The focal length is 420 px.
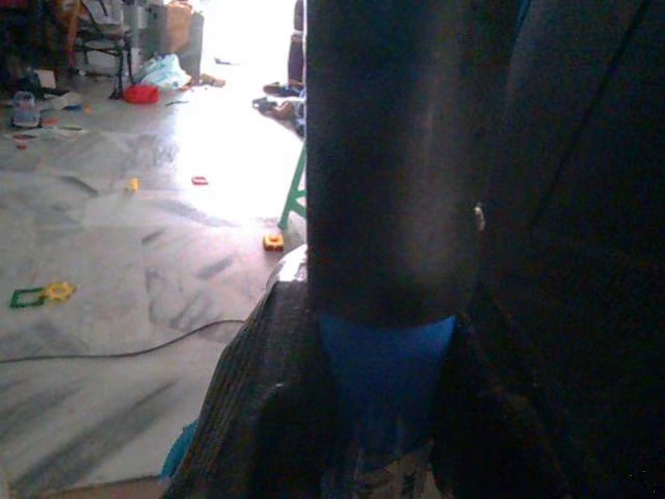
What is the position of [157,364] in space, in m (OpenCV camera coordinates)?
(-0.436, 0.299, 1.058)

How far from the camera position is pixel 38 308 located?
1141mm

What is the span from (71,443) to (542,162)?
3.323 feet

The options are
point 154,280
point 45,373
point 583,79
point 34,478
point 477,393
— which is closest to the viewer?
point 477,393

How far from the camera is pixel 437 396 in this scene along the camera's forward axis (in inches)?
2.68

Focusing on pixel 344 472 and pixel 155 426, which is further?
pixel 155 426

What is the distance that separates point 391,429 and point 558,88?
2.008ft

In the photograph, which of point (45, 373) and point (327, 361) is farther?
point (45, 373)

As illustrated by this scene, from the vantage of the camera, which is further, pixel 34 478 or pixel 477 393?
pixel 34 478

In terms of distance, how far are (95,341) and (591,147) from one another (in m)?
1.15

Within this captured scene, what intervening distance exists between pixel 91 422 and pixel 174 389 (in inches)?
6.88

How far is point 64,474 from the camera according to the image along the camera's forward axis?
2.685ft

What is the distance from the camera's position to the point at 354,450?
70mm

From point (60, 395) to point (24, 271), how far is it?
0.50 metres

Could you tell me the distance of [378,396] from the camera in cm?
6.5

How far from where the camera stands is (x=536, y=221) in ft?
2.11

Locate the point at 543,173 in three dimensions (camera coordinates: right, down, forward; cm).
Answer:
(30.5, -10.3, 60.9)

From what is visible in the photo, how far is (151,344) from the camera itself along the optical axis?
110.7cm

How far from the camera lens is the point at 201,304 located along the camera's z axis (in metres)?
1.27

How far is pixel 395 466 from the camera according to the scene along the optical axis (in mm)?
72

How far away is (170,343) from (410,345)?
1.17 m

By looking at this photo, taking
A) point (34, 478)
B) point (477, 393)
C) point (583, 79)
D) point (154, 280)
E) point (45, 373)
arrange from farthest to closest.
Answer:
point (154, 280) > point (45, 373) > point (34, 478) > point (583, 79) > point (477, 393)

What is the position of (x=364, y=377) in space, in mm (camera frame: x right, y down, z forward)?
(5, 20, 64)
